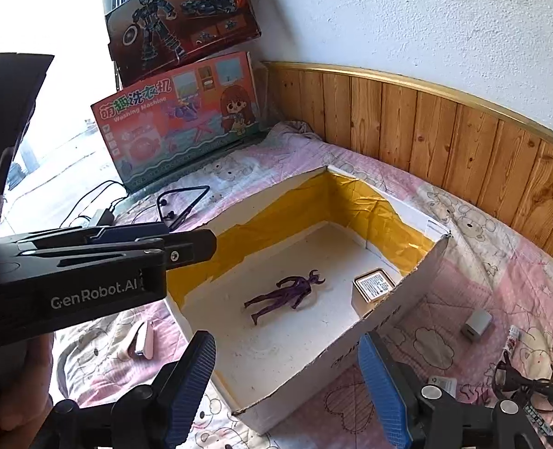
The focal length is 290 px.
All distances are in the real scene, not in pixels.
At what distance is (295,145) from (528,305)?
2.201 feet

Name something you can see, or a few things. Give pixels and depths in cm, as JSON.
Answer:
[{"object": "white charger cube", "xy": [477, 323], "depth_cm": 29.5}, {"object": "tin", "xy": [372, 288], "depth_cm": 33.0}]

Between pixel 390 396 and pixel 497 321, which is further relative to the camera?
pixel 497 321

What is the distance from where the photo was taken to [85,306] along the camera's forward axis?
0.07m

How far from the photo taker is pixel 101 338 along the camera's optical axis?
366mm

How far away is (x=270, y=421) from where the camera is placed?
0.752ft

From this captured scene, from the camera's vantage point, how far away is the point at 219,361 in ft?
1.07

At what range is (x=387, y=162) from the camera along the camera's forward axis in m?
0.67

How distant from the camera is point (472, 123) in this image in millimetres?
437

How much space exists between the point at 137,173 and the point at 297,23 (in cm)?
61.1

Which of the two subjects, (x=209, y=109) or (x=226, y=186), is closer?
(x=226, y=186)

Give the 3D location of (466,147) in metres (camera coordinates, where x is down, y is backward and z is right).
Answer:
(-0.170, -0.473, 0.379)

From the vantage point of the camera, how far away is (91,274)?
0.07 metres

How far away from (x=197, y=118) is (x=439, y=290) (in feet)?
2.47

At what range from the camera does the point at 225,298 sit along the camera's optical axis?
1.334 ft

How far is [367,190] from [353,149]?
383 mm

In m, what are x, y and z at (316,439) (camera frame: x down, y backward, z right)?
(0.227, -0.238, 0.042)
